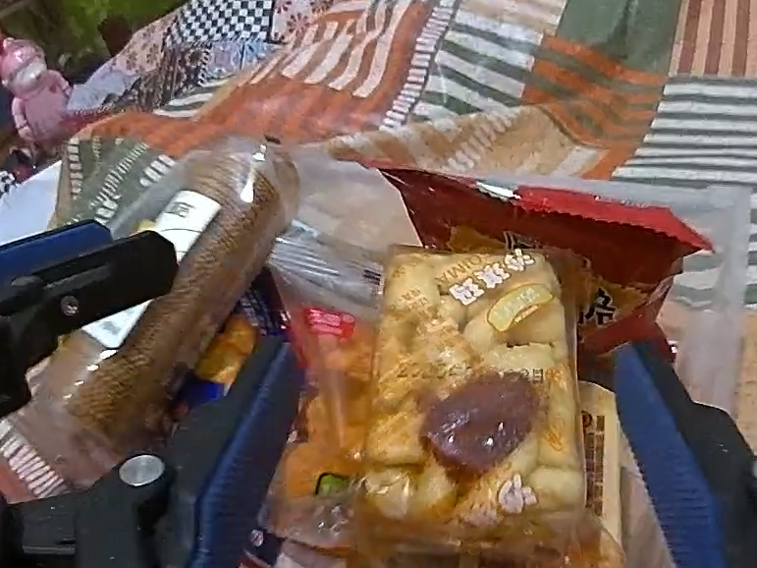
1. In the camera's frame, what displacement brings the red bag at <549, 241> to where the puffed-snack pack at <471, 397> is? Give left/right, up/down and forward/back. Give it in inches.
Left 0.8 inches / down 1.2 inches / back 1.2 inches
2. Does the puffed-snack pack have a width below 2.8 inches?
Yes
